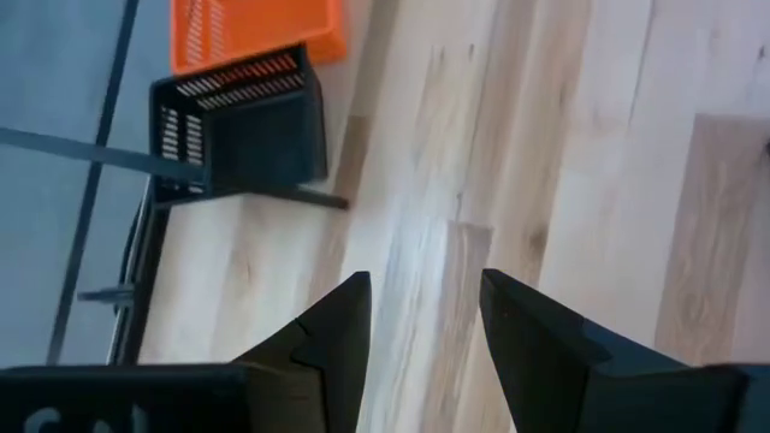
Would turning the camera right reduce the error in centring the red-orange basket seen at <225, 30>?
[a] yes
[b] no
b
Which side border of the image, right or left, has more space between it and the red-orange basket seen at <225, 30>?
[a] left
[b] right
b
